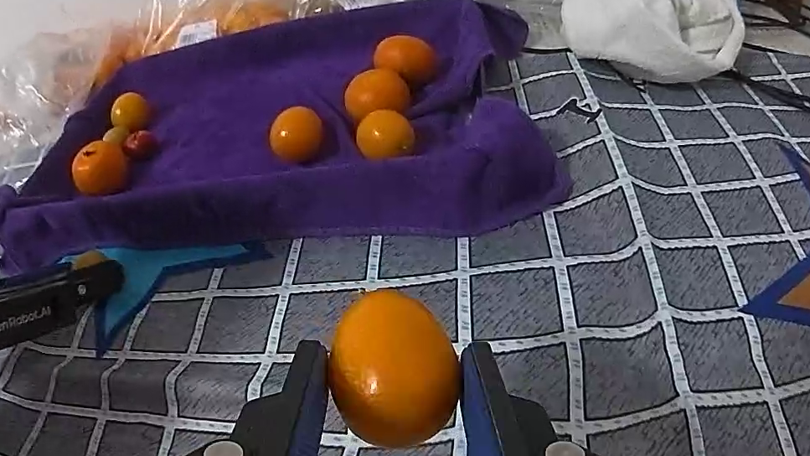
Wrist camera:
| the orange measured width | 3 centimeters |
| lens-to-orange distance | 11 centimeters |
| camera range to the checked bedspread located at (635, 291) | 19 centimeters |
